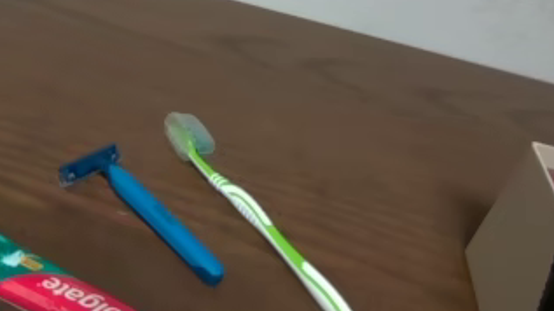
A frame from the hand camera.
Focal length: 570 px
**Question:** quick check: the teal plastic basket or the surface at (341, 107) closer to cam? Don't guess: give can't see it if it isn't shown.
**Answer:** can't see it

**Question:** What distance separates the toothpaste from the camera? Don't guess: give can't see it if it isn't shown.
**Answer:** approx. 26.1 cm

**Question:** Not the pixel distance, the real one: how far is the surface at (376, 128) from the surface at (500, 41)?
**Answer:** approx. 23.7 cm

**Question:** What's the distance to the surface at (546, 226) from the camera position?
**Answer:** approx. 29.0 cm

